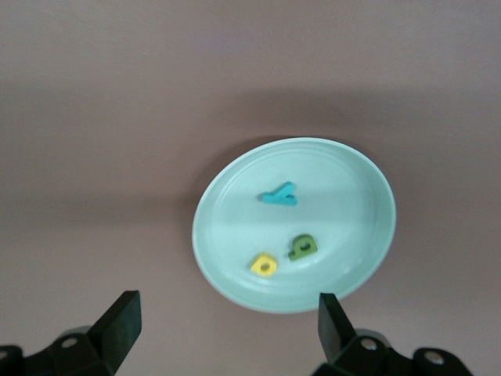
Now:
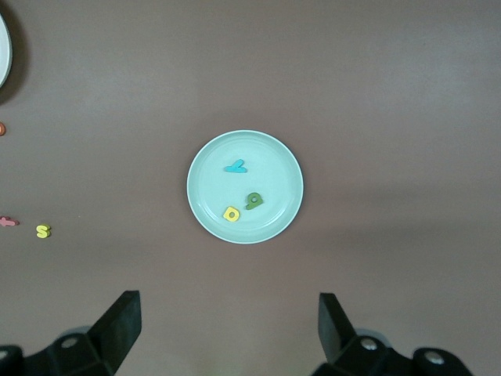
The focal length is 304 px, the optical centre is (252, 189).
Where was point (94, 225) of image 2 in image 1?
[24, 275]
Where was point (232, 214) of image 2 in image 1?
[265, 266]
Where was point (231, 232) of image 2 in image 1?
[259, 293]
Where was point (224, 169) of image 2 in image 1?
[259, 198]
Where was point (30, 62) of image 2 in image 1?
out of view
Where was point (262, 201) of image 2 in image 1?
[317, 248]
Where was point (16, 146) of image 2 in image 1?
out of view
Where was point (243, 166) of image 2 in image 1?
[294, 194]
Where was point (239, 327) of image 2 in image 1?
out of view
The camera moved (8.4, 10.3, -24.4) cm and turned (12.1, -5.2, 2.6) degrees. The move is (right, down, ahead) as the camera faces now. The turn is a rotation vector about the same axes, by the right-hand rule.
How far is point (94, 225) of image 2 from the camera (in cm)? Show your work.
In image 1: (24, 275)
Lens distortion: small
With the camera's turn undone = (24, 275) rotated by (-12.1, 5.2, -2.6) degrees = (53, 352)
Parallax in y = 352 - 225 = 127 px
Pixels from centre = 352 - 189 = 163 px
Depth = (focal length * move down - pixels from centre * move ahead) / parallax = (304 * 10.3 - 163 * (-24.4)) / 127 = (3131.2 - (-3977.2)) / 127 = 7108.4 / 127 = 56.0 cm
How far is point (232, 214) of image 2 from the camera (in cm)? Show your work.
In image 1: (265, 266)
Lens distortion: small
With the camera's turn undone = (265, 266) rotated by (-12.1, 5.2, -2.6) degrees = (300, 339)
Parallax in y = 339 - 214 = 125 px
Pixels from centre = 339 - 189 = 150 px
Depth = (focal length * move down - pixels from centre * move ahead) / parallax = (304 * 10.3 - 150 * (-24.4)) / 125 = (3131.2 - (-3660)) / 125 = 6791.2 / 125 = 54.3 cm
